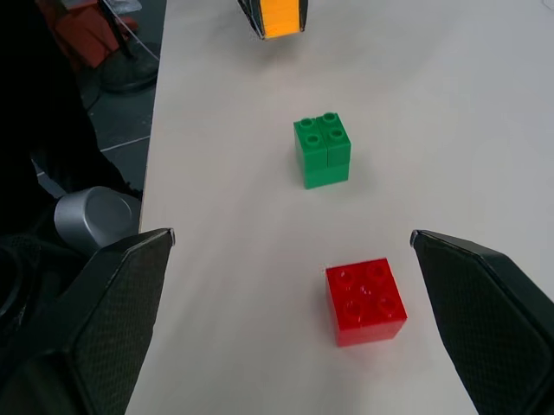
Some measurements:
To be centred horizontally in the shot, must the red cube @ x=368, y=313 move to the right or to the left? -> Left
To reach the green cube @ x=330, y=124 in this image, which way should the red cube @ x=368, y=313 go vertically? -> Up
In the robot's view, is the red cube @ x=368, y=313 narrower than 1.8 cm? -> Nope
